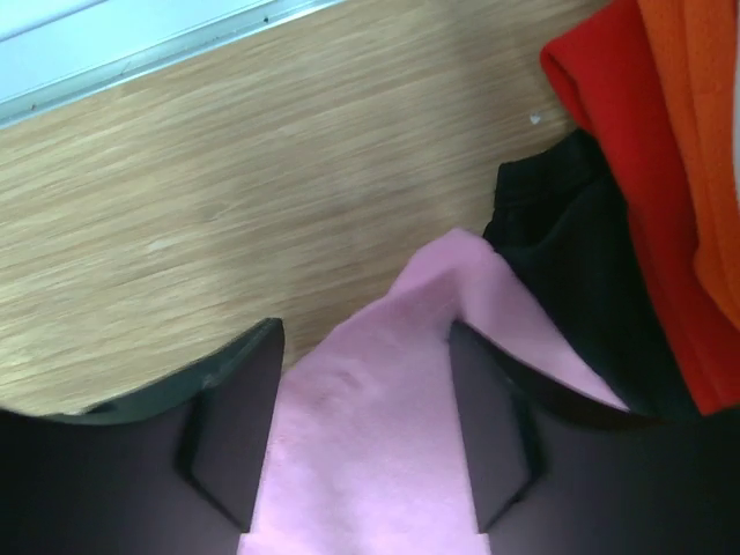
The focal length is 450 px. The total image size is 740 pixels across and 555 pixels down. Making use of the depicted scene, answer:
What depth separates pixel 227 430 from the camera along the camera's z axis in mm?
92

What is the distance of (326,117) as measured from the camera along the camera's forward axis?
0.485ft

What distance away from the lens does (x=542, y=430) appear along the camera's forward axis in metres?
0.068

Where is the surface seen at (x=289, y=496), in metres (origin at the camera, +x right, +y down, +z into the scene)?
(-0.030, 0.079, 0.162)

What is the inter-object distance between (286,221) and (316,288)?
25 millimetres

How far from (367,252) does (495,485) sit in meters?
0.082

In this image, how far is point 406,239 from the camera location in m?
0.150

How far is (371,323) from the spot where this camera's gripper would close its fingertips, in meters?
0.005

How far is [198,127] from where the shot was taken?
0.500 feet

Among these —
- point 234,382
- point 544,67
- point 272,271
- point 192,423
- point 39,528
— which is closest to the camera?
point 39,528

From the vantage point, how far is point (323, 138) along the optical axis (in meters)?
0.149

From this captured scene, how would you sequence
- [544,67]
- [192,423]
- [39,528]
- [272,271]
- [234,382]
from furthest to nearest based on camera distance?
[272,271]
[544,67]
[234,382]
[192,423]
[39,528]

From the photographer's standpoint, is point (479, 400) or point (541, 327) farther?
point (541, 327)

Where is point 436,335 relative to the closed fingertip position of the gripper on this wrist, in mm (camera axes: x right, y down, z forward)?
(24, 2, 2)

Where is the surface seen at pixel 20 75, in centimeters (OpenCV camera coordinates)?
(-12.1, -6.9, 15.4)

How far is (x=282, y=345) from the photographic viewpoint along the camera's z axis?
145 millimetres

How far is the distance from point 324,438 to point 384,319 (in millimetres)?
48

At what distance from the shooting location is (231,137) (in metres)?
0.151

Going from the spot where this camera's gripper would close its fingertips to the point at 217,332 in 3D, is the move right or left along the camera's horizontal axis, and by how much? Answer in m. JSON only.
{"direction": "left", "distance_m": 0.051}

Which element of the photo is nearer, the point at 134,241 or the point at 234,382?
the point at 234,382

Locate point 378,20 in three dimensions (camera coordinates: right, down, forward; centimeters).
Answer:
(0.2, -8.2, 14.4)

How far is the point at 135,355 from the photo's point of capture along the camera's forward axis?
163mm

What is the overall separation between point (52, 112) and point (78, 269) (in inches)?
2.18

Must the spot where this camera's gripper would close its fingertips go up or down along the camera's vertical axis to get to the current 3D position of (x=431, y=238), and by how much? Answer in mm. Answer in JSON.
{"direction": "up", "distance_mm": 31}

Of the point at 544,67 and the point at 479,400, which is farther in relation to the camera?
the point at 544,67

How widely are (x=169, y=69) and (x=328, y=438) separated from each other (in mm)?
138

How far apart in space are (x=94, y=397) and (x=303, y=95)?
5.21 inches
